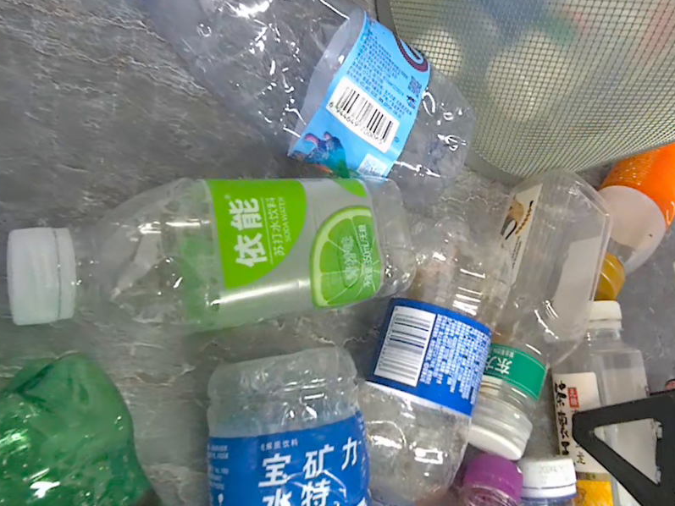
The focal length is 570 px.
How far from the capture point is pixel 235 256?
0.23 meters

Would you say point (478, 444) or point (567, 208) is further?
point (567, 208)

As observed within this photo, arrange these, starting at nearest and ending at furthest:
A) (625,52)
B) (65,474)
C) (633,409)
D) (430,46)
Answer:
(65,474)
(625,52)
(633,409)
(430,46)

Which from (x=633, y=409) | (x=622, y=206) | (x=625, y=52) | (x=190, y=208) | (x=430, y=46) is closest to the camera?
(x=190, y=208)

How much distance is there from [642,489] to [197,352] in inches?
9.39

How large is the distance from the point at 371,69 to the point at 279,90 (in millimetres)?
46

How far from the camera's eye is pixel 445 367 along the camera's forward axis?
27.1 cm

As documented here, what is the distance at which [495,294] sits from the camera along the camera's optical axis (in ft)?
0.95

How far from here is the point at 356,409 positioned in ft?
0.83

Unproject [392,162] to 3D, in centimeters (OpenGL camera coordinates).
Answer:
(3.0, 4.4, -29.1)

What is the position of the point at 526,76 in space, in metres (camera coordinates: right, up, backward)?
(0.105, 0.091, -0.299)

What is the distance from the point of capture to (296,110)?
0.28 m

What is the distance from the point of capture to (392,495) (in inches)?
10.63

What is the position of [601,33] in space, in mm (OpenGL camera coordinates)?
(127, 99, -254)

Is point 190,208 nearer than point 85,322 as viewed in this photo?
Yes

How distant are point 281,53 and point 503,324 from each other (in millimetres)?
180

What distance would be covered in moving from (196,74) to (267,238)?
10.1cm

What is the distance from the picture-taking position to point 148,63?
291 millimetres

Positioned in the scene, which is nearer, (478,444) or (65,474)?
(65,474)

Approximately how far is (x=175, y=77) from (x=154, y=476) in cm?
17.4

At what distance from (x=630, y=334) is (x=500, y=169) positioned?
179 mm

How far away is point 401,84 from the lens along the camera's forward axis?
0.960 ft

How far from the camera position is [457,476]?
0.31 m
